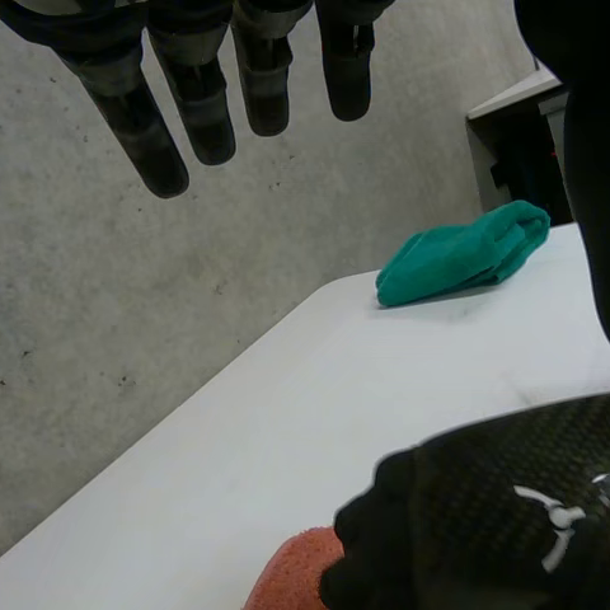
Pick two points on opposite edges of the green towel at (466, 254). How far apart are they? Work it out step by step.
Physical size ~ 24.1 cm
Opposite edges: (376, 285), (547, 228)
Size in the image = sqrt((547 - 376)**2 + (285 - 228)**2) = 180 px
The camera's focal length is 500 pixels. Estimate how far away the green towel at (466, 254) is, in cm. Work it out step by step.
Distance = focal length * physical size / size in the image = 500 * 24.1 / 180 = 66.9 cm
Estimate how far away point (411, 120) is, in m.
1.355
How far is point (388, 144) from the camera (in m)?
1.243
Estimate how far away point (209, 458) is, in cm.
51.7
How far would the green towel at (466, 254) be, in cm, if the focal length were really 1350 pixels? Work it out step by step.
Distance = focal length * physical size / size in the image = 1350 * 24.1 / 180 = 180.8 cm
